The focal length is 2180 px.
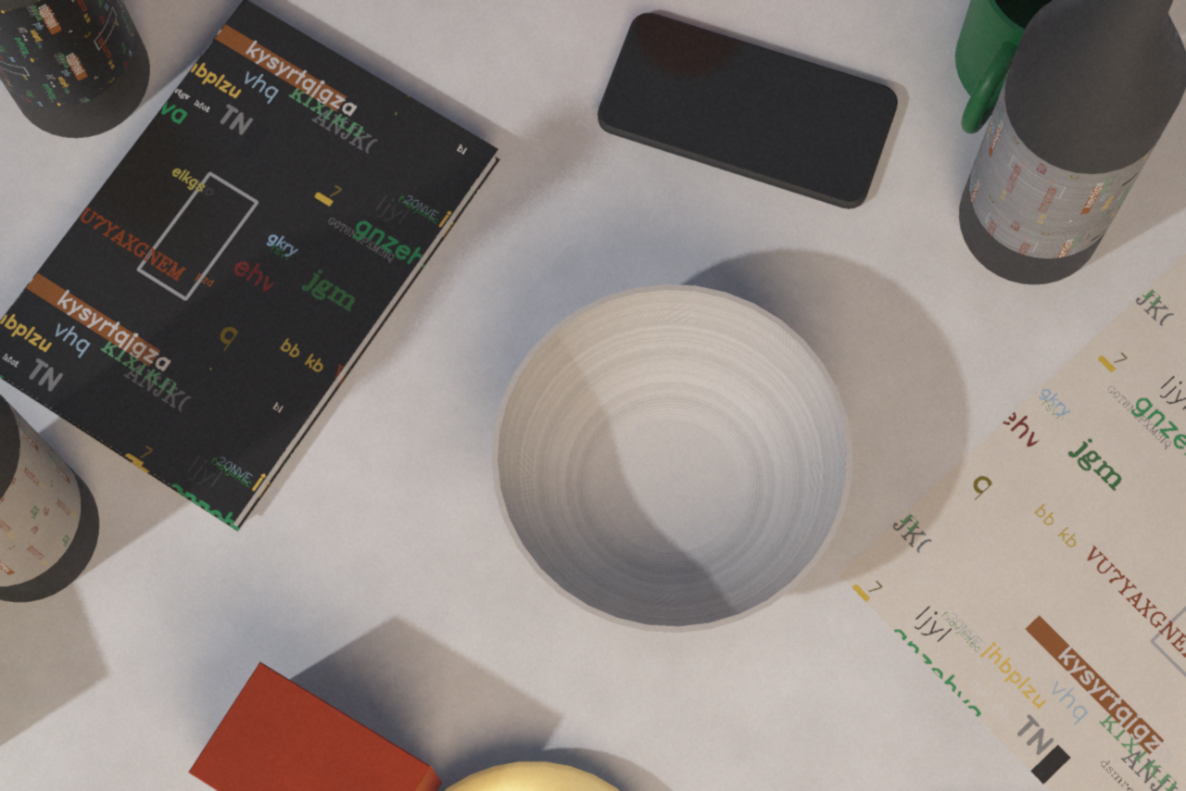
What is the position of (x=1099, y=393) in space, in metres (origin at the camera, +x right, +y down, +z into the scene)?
(0.261, -0.001, 1.124)

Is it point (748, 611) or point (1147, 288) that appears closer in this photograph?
point (748, 611)

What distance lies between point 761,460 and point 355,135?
0.908ft

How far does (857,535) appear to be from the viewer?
110.5 centimetres

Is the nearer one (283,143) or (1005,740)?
(1005,740)

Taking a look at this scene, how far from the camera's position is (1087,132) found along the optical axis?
961 mm

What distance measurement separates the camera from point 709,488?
110.9cm

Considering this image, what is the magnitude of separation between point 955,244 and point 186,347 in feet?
1.331

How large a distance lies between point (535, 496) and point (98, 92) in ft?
1.031

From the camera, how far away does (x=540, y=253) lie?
3.781ft

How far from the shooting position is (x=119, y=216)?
1147 millimetres

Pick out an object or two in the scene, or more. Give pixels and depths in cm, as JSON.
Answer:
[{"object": "box", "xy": [301, 746], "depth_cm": 101.3}, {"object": "phone", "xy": [748, 110], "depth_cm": 116.5}]

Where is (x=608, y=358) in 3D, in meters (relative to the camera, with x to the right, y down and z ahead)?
(0.008, -0.019, 1.108)

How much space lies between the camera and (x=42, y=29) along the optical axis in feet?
3.469

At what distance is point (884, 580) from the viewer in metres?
1.098

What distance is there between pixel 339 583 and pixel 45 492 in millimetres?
162

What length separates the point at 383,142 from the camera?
1.156 m
